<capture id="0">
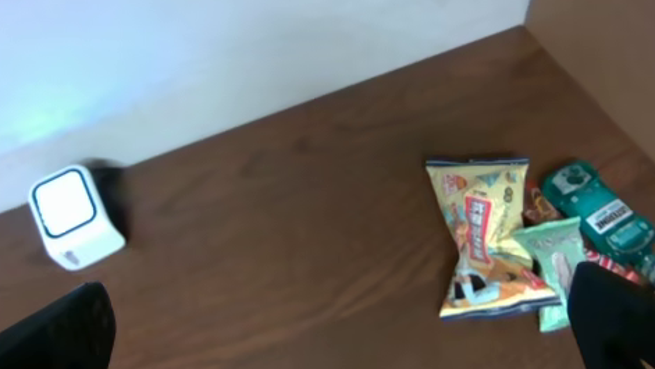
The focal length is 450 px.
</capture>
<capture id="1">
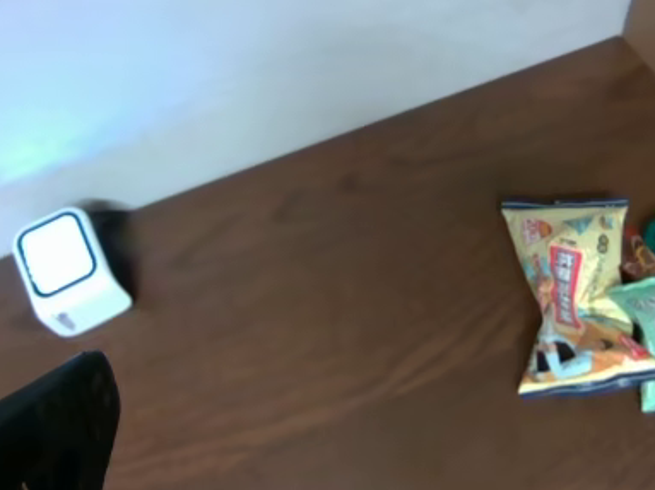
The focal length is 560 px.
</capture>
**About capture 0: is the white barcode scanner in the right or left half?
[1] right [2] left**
2

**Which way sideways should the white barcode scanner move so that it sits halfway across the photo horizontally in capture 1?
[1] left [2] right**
2

